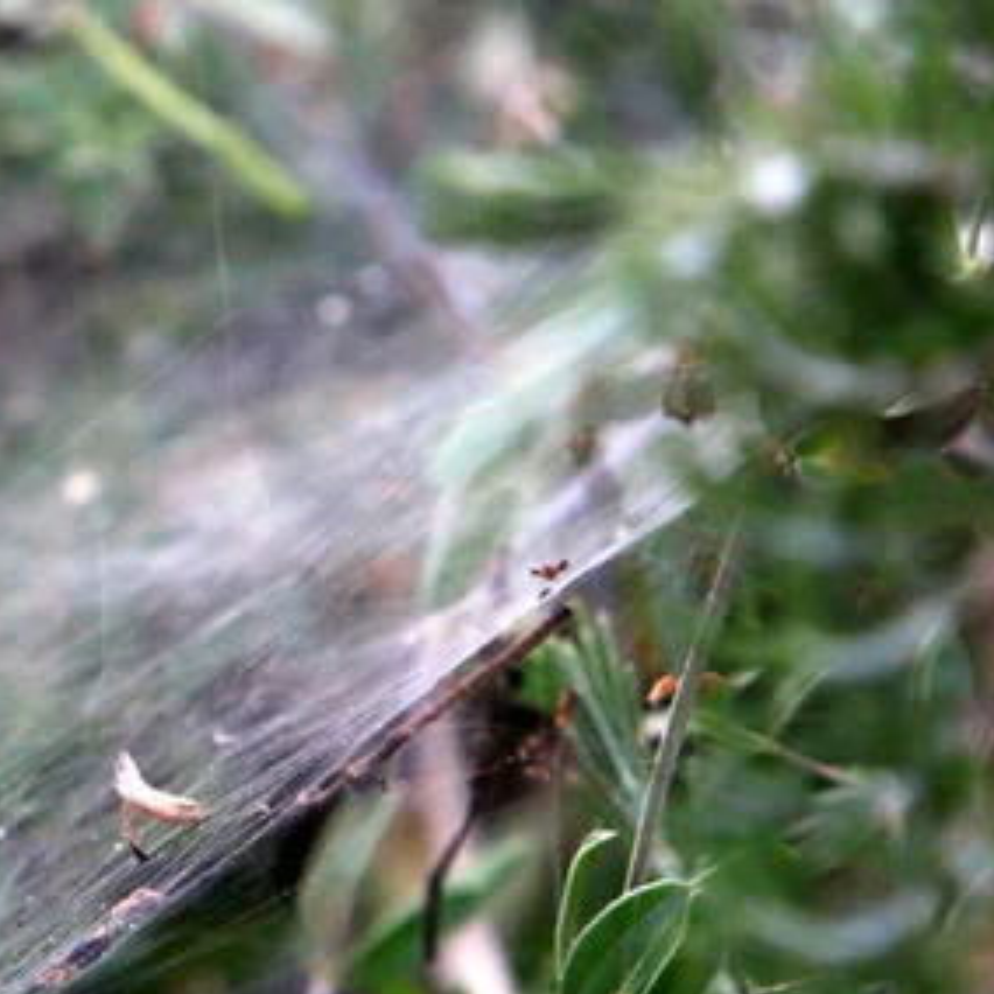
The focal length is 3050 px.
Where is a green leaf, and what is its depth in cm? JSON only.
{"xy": [519, 194], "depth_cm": 44.1}
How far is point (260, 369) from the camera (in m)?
0.651
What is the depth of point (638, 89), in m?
0.646
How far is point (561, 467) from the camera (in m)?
0.440
